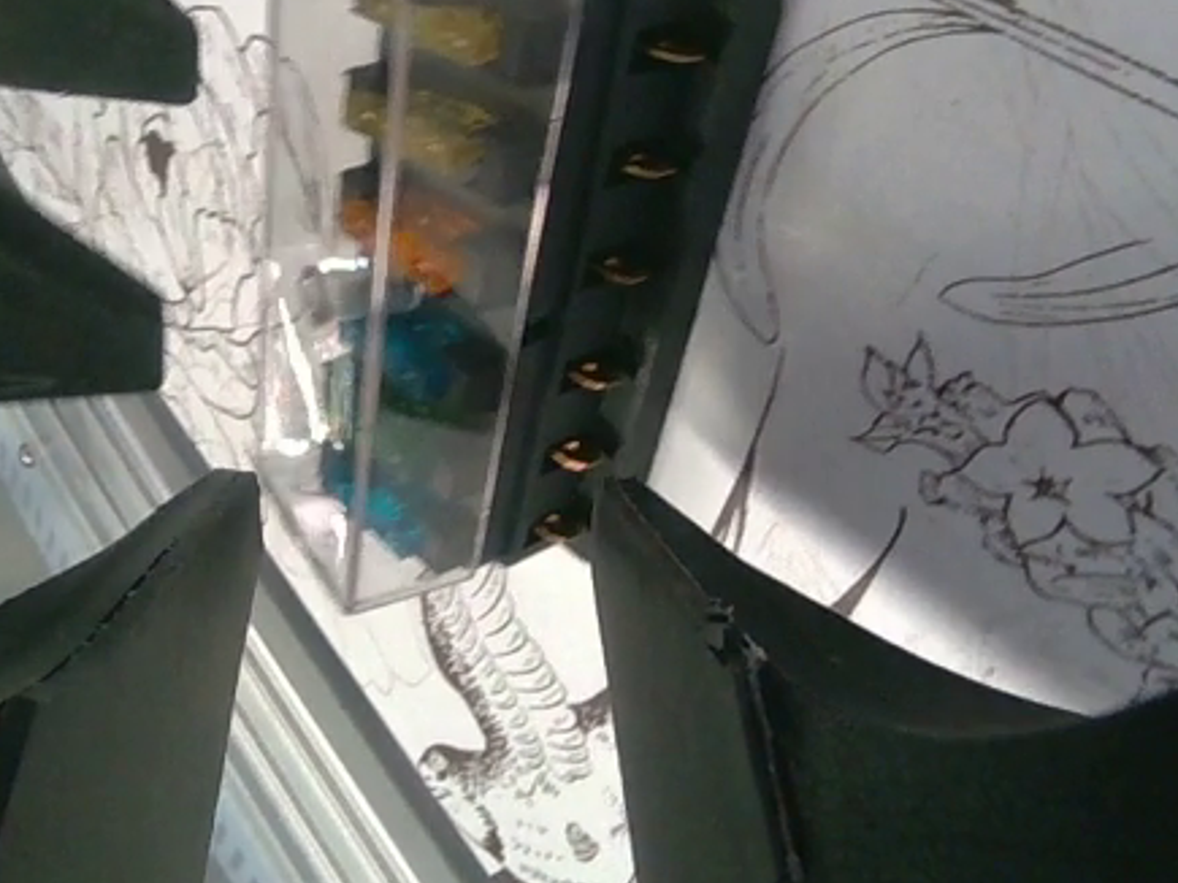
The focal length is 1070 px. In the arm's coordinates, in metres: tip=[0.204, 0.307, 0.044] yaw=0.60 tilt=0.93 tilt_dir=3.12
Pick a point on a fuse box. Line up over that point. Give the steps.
Fuse box: pixel (518, 77)
Going straight down, the gripper lands at: (434, 482)
Error right in the picture: about 0.011 m
Error up in the picture: about 0.057 m
Picture right, in the arm's axes = (cos(yaw), sin(yaw)) = (cos(0.60), sin(0.60)) = (0.825, 0.565)
Picture up, in the arm's axes = (-sin(yaw), cos(yaw)) = (-0.565, 0.825)
Move = error right * picture right + error up * picture up = 0.011 * (0.825, 0.565) + 0.057 * (-0.565, 0.825) = (-0.023, 0.053) m
Goal = tip + move = (0.204, 0.307) + (-0.023, 0.053) = (0.181, 0.360) m
Distance to move = sqrt((-0.023)^2 + 0.053^2) = 0.058 m
Lined up before the move (within 0.02 m)? 0.058 >= 0.02, so no
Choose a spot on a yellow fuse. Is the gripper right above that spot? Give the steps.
Yellow fuse: pixel (464, 36)
Going straight down, the gripper lands at: (434, 482)
Error right in the picture: about 0.007 m
Error up in the picture: about 0.062 m
Picture right, in the arm's axes = (cos(yaw), sin(yaw)) = (cos(0.60), sin(0.60)) = (0.825, 0.565)
Picture up, in the arm's axes = (-sin(yaw), cos(yaw)) = (-0.565, 0.825)
Move = error right * picture right + error up * picture up = 0.007 * (0.825, 0.565) + 0.062 * (-0.565, 0.825) = (-0.029, 0.055) m
Goal = tip + move = (0.204, 0.307) + (-0.029, 0.055) = (0.175, 0.362) m
Distance to move = sqrt((-0.029)^2 + 0.055^2) = 0.062 m
Lined up (within 0.02 m)? 0.062 >= 0.02, so no
